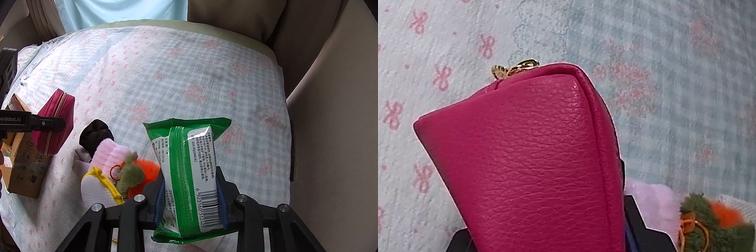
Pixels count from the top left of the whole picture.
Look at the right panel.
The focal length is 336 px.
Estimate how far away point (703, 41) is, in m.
0.300
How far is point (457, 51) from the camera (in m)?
0.200
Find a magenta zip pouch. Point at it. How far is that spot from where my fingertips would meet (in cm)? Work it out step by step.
Where the fingertips would meet: pixel (563, 206), depth ≈ 13.1 cm
Magenta zip pouch: pixel (540, 209), depth ≈ 8.6 cm
Forward = object depth - fingertip depth = 8.6 - 13.1 = -4.5 cm
Right of the fingertips ≈ -0.6 cm
Down from the fingertips ≈ -1.1 cm
Total distance = √(forward² + right² + down²) = √((-4.5)² + (-0.6)² + (-1.1)²) = 4.7 cm
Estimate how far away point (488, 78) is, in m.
0.207
